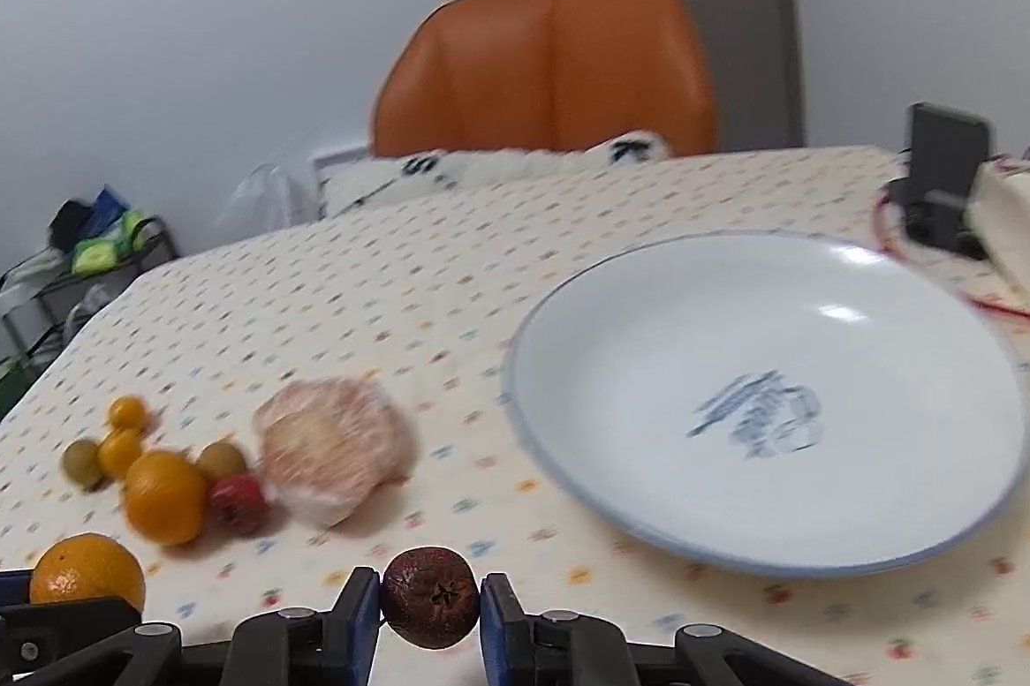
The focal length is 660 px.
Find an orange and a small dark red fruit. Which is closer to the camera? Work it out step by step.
Orange: pixel (79, 568), depth ≈ 17.8 cm
Small dark red fruit: pixel (427, 587), depth ≈ 13.2 cm
Compare the depths: 13.2 < 17.8
Answer: small dark red fruit
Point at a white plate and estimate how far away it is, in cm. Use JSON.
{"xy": [766, 404], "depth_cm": 24.8}
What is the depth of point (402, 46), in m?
1.53
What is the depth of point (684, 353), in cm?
28.4
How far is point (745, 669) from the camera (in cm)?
7.9
